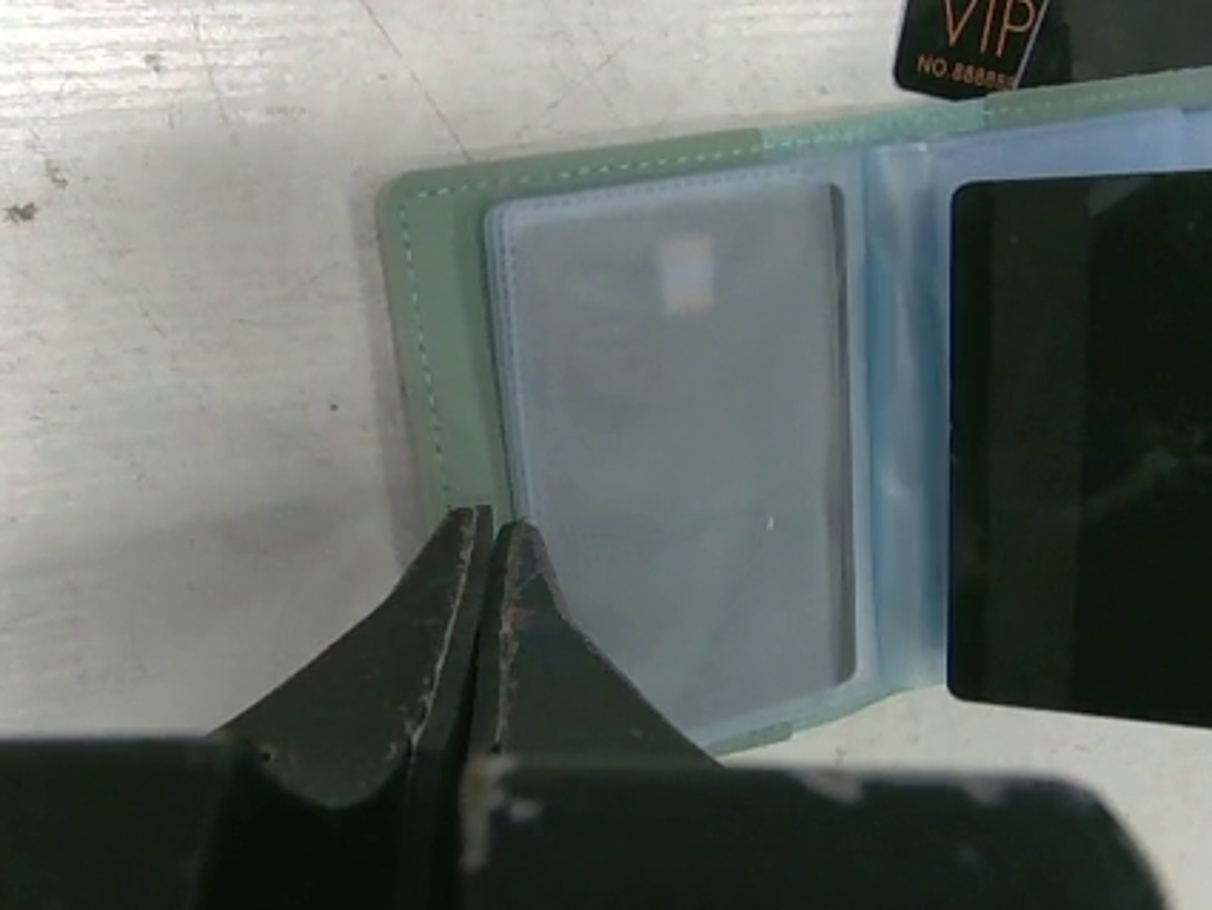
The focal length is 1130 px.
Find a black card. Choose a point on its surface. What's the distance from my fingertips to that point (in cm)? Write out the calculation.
Where the fingertips would meet: at (492, 544), depth ≈ 14.9 cm
Black card: at (1142, 318), depth ≈ 15.4 cm
Forward = object depth − fingertip depth = 15.4 − 14.9 = 0.5 cm
Right of the fingertips ≈ 9.0 cm
Down from the fingertips ≈ -3.1 cm
Distance = √(forward² + right² + down²) = √(0.5² + 9.0² + (-3.1)²) = 9.5 cm
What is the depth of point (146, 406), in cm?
15.4
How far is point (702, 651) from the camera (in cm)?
18.1
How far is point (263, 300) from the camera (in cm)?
15.6
